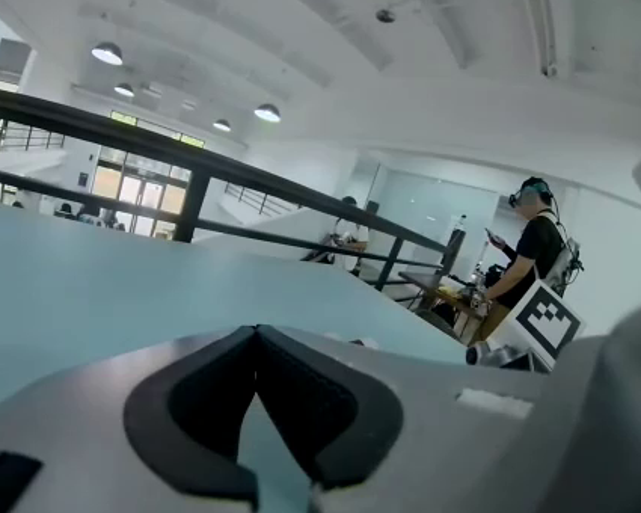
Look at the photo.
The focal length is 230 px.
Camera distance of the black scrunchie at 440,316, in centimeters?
can't see any black scrunchie
